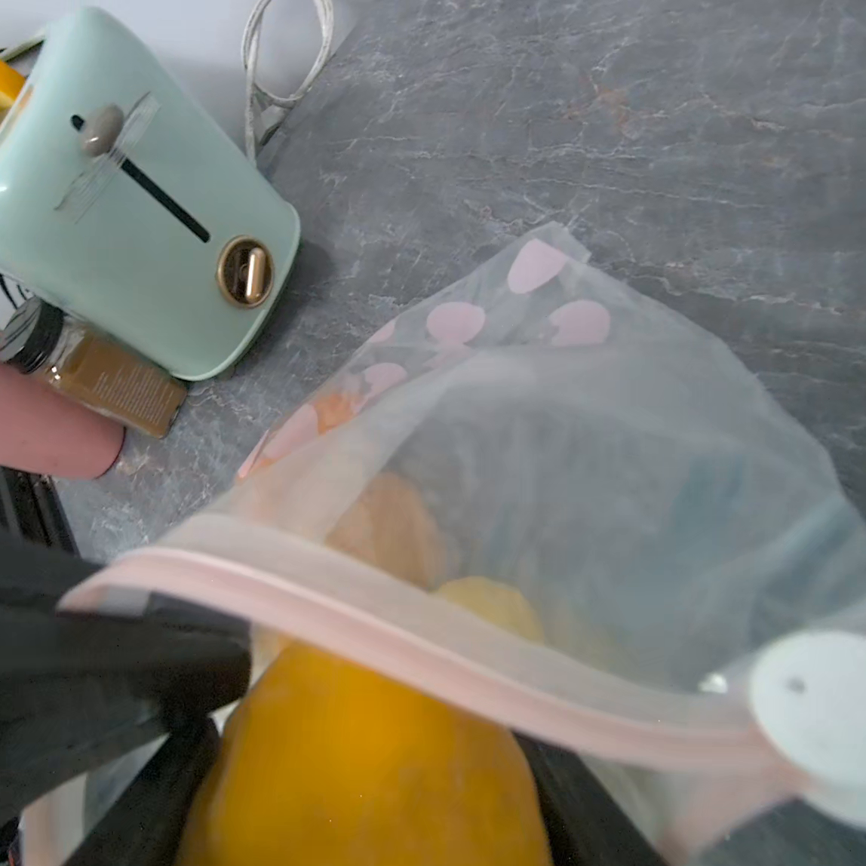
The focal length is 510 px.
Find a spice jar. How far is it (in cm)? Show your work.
Location: (50, 345)
Endpoints: (75, 399), (107, 337)
Size in pixels = sqrt((107 - 75)^2 + (399 - 337)^2) = 70 px
Physical size ≈ 4.1 cm
Distance = focal length * physical size / size in pixels = 510 * 4.1 / 70 = 29.9 cm
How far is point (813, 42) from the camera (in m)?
0.227
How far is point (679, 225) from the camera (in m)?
0.229
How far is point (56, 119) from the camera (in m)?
0.226
